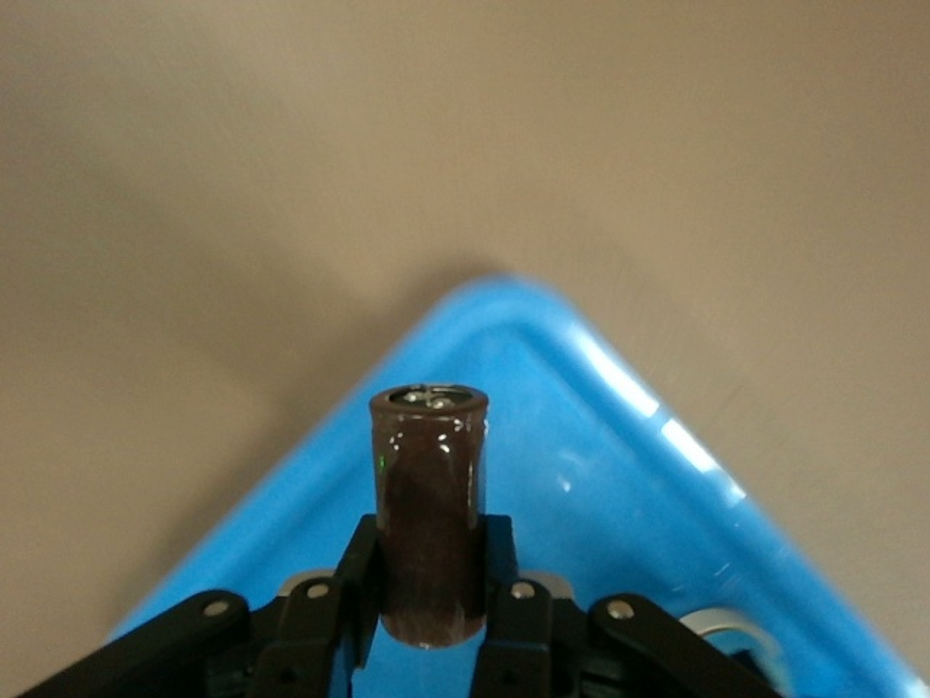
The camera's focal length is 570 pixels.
the dark brown capacitor at (427, 428) grasp width	0.9 inches
camera-to-dark brown capacitor at (427, 428) distance	4.8 inches
length (the dark brown capacitor at (427, 428))	2.4 inches
